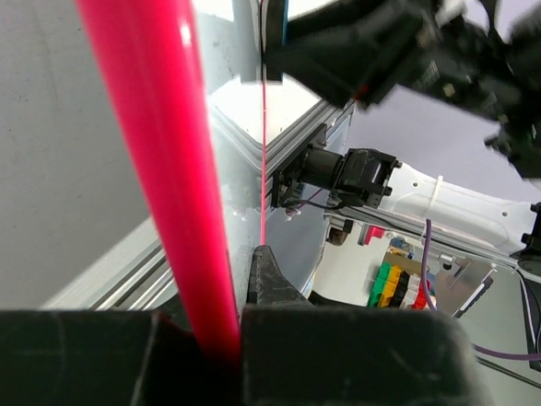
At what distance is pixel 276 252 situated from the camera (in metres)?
0.672

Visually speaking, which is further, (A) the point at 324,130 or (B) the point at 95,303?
(A) the point at 324,130

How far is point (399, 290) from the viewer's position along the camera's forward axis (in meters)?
2.983

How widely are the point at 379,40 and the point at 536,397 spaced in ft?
11.254

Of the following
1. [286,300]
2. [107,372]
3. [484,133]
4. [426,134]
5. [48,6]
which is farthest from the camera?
[426,134]

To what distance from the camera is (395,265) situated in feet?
10.390

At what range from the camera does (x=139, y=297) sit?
12.86 inches

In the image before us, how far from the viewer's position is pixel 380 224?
88.4 cm

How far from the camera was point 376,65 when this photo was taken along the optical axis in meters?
0.262

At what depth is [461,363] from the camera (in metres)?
0.032

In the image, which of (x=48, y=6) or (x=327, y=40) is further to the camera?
(x=327, y=40)

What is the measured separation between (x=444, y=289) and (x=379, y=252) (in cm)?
230.9

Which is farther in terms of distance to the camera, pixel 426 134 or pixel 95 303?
pixel 426 134

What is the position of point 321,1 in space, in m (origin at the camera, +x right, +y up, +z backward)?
(0.064, 0.253, -0.458)

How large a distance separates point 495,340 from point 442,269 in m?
2.305

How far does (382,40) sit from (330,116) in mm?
450

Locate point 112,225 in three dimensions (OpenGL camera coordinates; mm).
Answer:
(-115, -16, -261)

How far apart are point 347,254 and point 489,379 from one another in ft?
4.664

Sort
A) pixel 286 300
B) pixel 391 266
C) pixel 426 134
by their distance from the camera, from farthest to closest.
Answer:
pixel 391 266
pixel 426 134
pixel 286 300

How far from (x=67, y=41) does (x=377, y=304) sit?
3.015 metres

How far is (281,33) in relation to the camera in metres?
0.279

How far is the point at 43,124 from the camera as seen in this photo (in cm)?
18.8

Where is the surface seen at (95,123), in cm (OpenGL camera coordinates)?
(-10.7, 4.8, -21.8)
